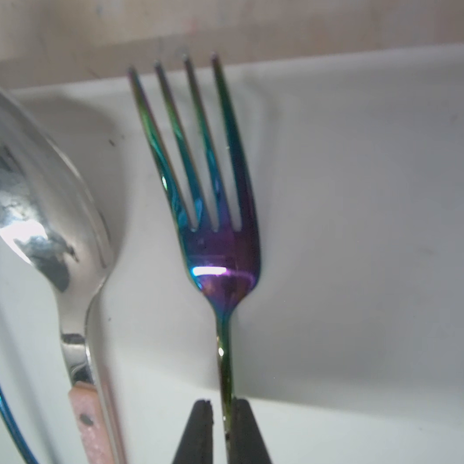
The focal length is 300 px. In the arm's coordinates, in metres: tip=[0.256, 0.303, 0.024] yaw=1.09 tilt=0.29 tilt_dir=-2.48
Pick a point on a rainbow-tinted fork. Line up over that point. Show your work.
Rainbow-tinted fork: at (219, 249)
Where the gripper would land: (245, 387)
Gap right in the picture ≈ -0.007 m
Gap up in the picture ≈ 0.048 m
Picture right, in the arm's axes = (cos(yaw), sin(yaw)) = (cos(1.09), sin(1.09)) = (0.462, 0.887)
Picture up, in the arm's axes = (-sin(yaw), cos(yaw)) = (-0.887, 0.462)
Move = gap right · picture right + gap up · picture up = -0.007 · (0.462, 0.887) + 0.048 · (-0.887, 0.462) = (-0.046, 0.016) m
Target = tip + move = (0.256, 0.303) + (-0.046, 0.016) = (0.210, 0.319) m
Length of the move = √((-0.046)² + 0.016²) = 0.049 m
Lined up to begin with (within 0.02 m)? 0.049 ≥ 0.02, so no
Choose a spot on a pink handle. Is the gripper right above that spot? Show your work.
Pink handle: at (92, 432)
Where the gripper would land: (245, 387)
Gap right in the picture ≈ -0.060 m
Gap up in the picture ≈ -0.030 m
Picture right, in the arm's axes = (cos(yaw), sin(yaw)) = (cos(1.09), sin(1.09)) = (0.462, 0.887)
Picture up, in the arm's axes = (-sin(yaw), cos(yaw)) = (-0.887, 0.462)
Move = gap right · picture right + gap up · picture up = -0.060 · (0.462, 0.887) + (-0.030) · (-0.887, 0.462) = (-0.001, -0.067) m
Target = tip + move = (0.256, 0.303) + (-0.001, -0.067) = (0.255, 0.236) m
Length of the move = √((-0.001)² + (-0.067)²) = 0.067 m
Lined up (within 0.02 m)? 0.067 ≥ 0.02, so no
